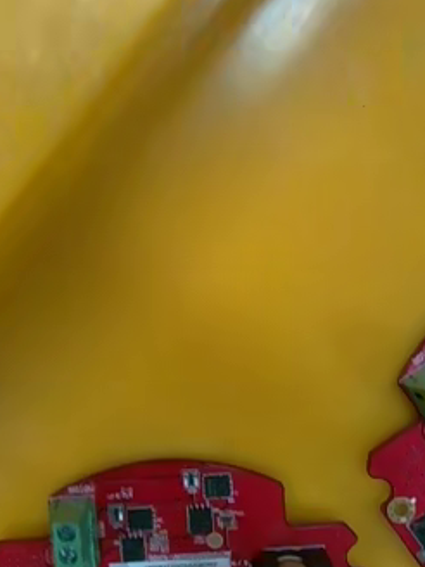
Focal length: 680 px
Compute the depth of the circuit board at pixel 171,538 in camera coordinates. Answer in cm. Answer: Roughly 15 centimetres from the viewpoint.
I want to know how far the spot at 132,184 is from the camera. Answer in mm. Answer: Roughly 141 millimetres from the viewpoint.
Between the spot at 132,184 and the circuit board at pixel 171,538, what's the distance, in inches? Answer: Best guess: 3 inches.
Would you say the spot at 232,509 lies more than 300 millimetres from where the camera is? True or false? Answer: false
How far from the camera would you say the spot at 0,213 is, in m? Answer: It's about 0.08 metres away.
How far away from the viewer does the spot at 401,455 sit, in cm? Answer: I'd say 15 centimetres.
